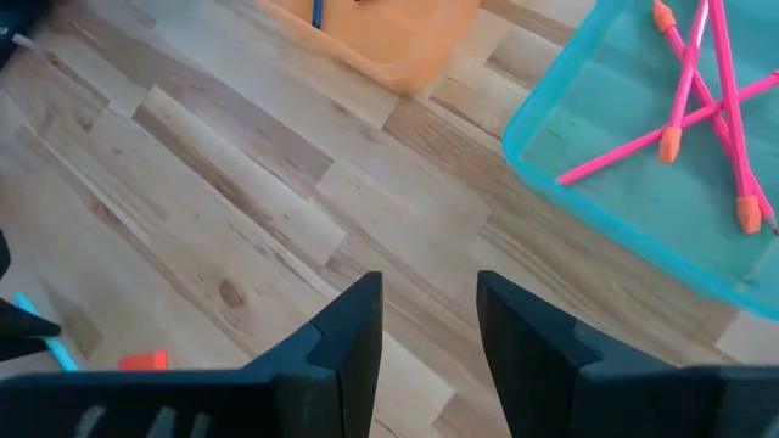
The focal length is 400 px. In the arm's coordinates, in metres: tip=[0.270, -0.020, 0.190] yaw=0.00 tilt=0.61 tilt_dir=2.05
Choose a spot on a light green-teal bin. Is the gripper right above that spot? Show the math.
Light green-teal bin: pixel (572, 183)
Going straight down, the gripper lands at: (492, 289)
Gap right in the image ≈ 0.062 m
Gap up in the image ≈ 0.080 m
Image right, in the arm's axes = (cos(yaw), sin(yaw)) = (cos(0.00), sin(0.00)) = (1.000, 0.000)
Image up, in the arm's axes = (-sin(yaw), cos(yaw)) = (0.000, 1.000)
Move = gap right · image right + gap up · image up = 0.062 · (1.000, 0.000) + 0.080 · (0.000, 1.000) = (0.062, 0.080) m
New position = tip + move = (0.270, -0.020) + (0.062, 0.080) = (0.332, 0.060) m
Length of the move = √(0.062² + 0.080²) = 0.101 m
Lined up (within 0.02 m)? 0.101 ≥ 0.02, so no
